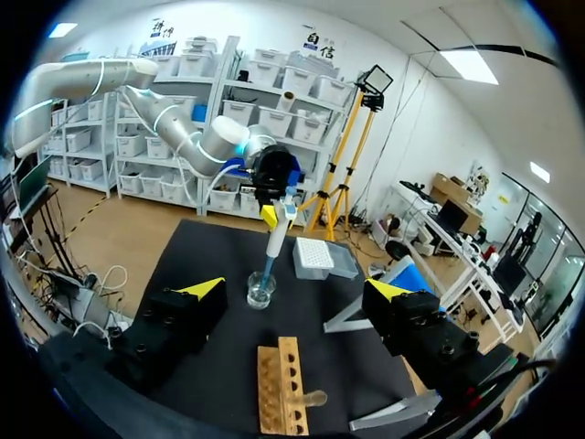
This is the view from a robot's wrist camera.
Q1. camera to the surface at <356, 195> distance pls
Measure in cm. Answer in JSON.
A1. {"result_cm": 260.3}

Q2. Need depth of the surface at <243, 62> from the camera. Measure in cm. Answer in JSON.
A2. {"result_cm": 152.5}

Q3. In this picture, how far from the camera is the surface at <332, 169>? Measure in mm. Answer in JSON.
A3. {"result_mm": 1714}

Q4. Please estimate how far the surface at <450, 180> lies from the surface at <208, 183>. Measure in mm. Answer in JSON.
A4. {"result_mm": 3356}

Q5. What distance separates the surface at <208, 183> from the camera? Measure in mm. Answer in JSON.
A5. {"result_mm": 1749}

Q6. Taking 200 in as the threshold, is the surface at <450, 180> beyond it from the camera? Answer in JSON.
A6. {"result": false}

